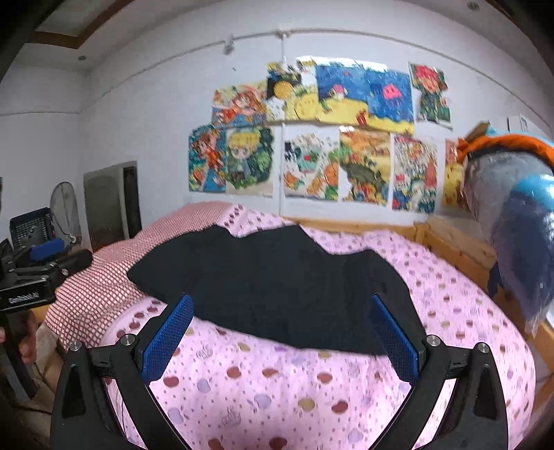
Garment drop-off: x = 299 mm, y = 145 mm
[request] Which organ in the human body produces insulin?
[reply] Insulin is produced by the pancreas.
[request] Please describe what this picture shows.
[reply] A black garment lies spread out on a pink patterned cloth between two gripper fingers, with colourful children's-style pictures on the white wall behind it.
[request] I want to know how far the black garment near (277, 280) is from the camera. Use centimeters. A rough figure will do.
[reply] 30
[request] depth of the spot at (145, 189)
Use centimeters. A rough figure will do.
[reply] 120
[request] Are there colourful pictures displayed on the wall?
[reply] Yes, there are.
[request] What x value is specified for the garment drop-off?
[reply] The specified x value is 299 mm.
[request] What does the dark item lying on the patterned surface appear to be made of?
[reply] It appears to be made of fabric.
